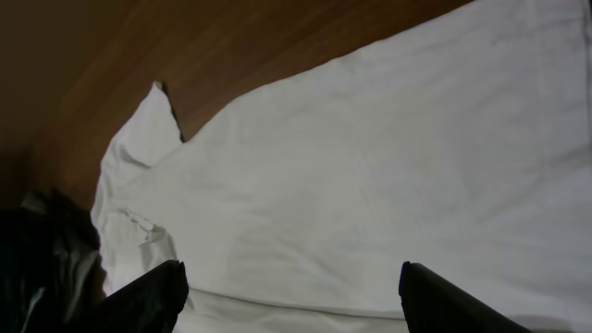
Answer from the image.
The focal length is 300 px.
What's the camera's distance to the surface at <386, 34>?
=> About 0.260 m from the camera.
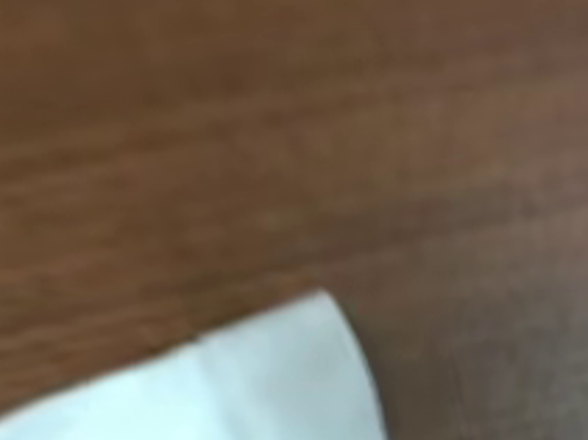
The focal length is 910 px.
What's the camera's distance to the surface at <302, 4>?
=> About 0.177 m from the camera.
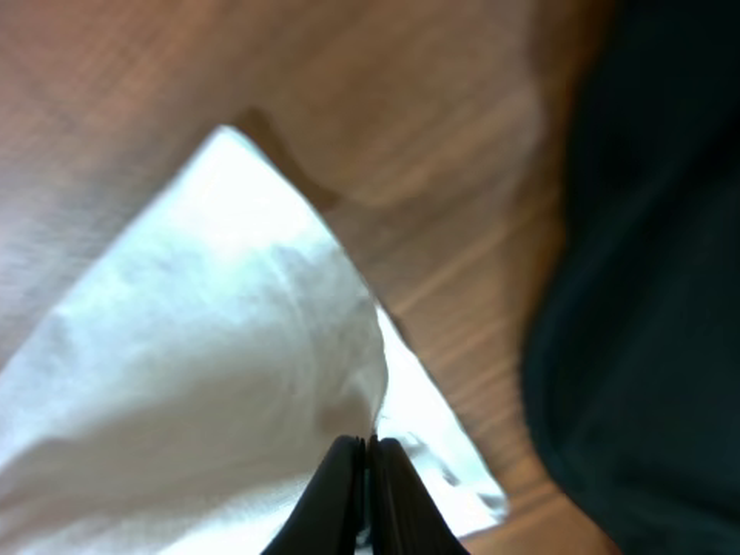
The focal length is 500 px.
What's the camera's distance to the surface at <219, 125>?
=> About 0.173 m from the camera.
